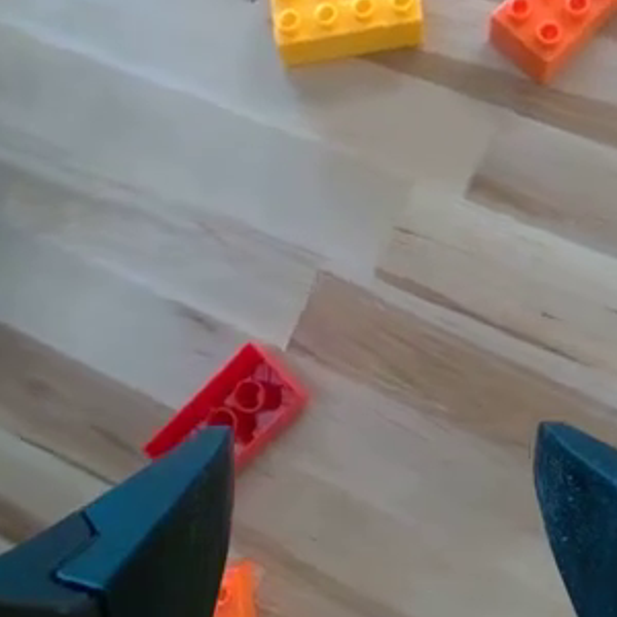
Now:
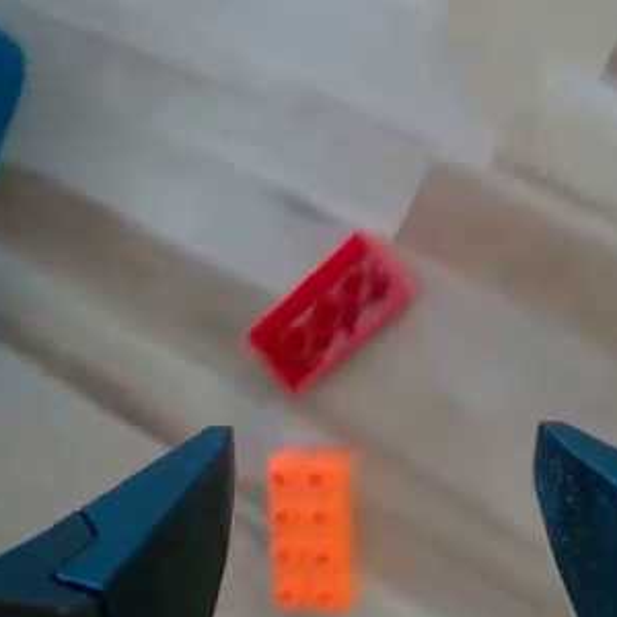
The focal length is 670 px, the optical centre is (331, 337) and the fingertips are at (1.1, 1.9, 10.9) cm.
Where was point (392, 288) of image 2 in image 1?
[286, 397]
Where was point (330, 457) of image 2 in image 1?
[232, 569]
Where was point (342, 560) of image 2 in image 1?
out of view
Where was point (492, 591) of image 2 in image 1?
out of view
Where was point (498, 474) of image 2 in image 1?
[402, 576]
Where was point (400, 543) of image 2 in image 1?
out of view
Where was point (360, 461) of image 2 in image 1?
[263, 572]
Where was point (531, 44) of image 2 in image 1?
[401, 170]
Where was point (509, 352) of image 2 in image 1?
[401, 454]
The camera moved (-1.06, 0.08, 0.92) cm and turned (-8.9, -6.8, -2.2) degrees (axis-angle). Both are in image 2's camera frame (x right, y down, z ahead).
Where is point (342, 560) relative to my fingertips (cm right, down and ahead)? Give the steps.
Same point in image 1: out of view, so can't triangulate
Depth by eye ≈ 27.3 cm
Right of the camera = (x - centre x) · depth / focal length = (342 - 331) · 27.3 / 670 = 0.4 cm
Down from the camera = (y - centre y) · depth / focal length = (560 - 337) · 27.3 / 670 = 9.1 cm
Offset = (right, down, depth) - fingertips = (0.4, 9.1, 27.3) - (1.1, 1.9, 10.9) = (-0.7, 7.2, 16.4) cm
Between the fingers? no
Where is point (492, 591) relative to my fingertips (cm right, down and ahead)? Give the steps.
Same point in image 1: out of view, so can't triangulate
Depth by eye ≈ 27.4 cm
Right of the camera = (x - centre x) · depth / focal length = (492 - 331) · 27.4 / 670 = 6.6 cm
Down from the camera = (y - centre y) · depth / focal length = (591 - 337) · 27.4 / 670 = 10.4 cm
Offset = (right, down, depth) - fingertips = (6.6, 10.4, 27.4) - (1.1, 1.9, 10.9) = (5.5, 8.5, 16.5) cm
Between the fingers? no
